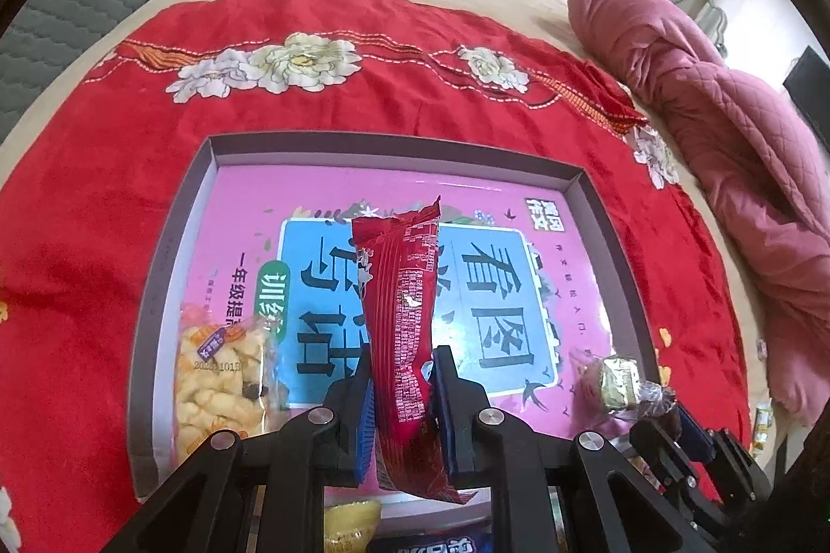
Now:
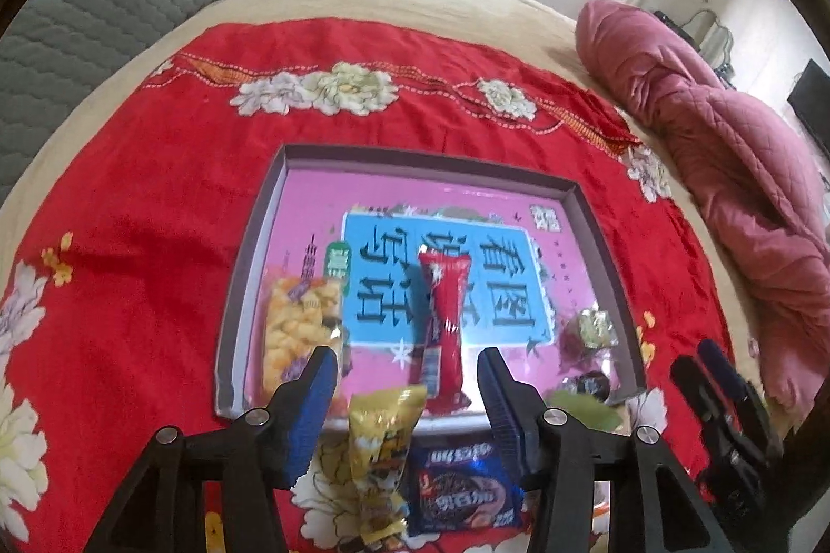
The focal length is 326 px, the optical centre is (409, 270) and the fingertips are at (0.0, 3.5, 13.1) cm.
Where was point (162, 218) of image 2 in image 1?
[78, 242]
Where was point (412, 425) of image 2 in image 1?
[365, 542]
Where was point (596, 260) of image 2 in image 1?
[608, 267]
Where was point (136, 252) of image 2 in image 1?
[53, 289]
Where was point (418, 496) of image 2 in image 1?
out of view
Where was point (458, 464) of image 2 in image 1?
out of view
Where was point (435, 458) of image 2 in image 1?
out of view
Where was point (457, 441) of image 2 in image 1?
[429, 535]
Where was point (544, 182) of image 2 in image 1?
[542, 168]
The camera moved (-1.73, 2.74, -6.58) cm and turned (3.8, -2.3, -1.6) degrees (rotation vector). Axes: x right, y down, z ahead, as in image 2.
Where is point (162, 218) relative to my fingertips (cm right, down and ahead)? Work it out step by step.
Match in image 1: (78, 242)
Lens distortion: too large to triangulate
Depth by eye ≈ 20.8 cm
Right of the camera ≈ -20.3 cm
Down from the camera ≈ -4.3 cm
Offset = (right, down, depth) - fingertips = (-20.3, -4.3, 20.8) - (0.0, 3.5, 13.1) = (-20.3, -7.8, 7.7) cm
If I closed now, would that point be between the fingertips? no
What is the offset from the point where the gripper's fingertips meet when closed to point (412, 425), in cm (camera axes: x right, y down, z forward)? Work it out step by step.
Match in image 1: (365, 542)
Lens distortion: too large to triangulate
Depth by eye ≈ 14.1 cm
Right of the camera ≈ 0.1 cm
Down from the camera ≈ 7.3 cm
Offset = (right, down, depth) - fingertips = (0.1, 7.3, 14.1) - (0.0, 3.5, 13.1) = (0.1, 3.8, 1.0) cm
If I closed now, would that point be between the fingertips? no
